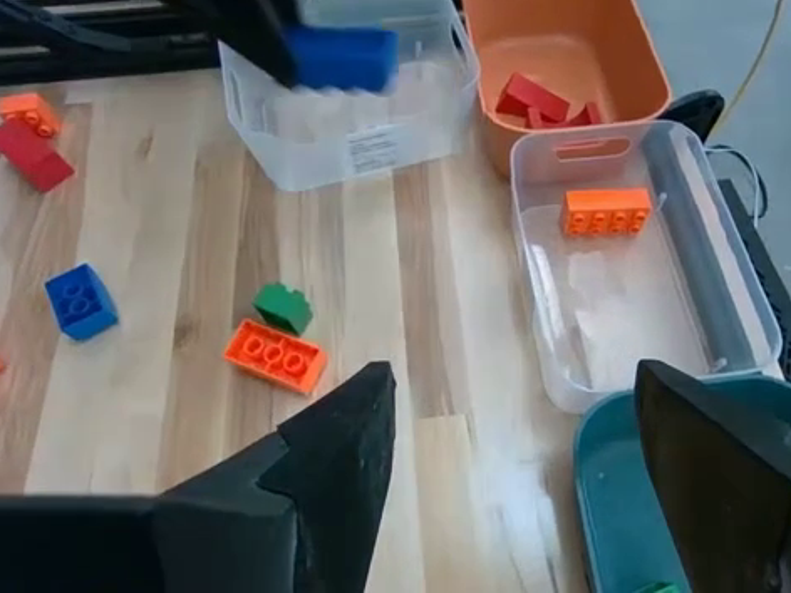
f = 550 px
would the gripper's fingertips end up beyond the teal bin at (632,558) after going 3 inches forward? -> nope
The teal bin at (632,558) stays put; if you carried the orange block at (268,352) there, would you move it right or left across the image? -> right
On which side of the gripper's jaws does the green block at (282,307) appear in the photo, left or right? -> left
In the displayed image, does the orange block at (268,352) lie down or up relative to the teal bin at (632,558)? -> up
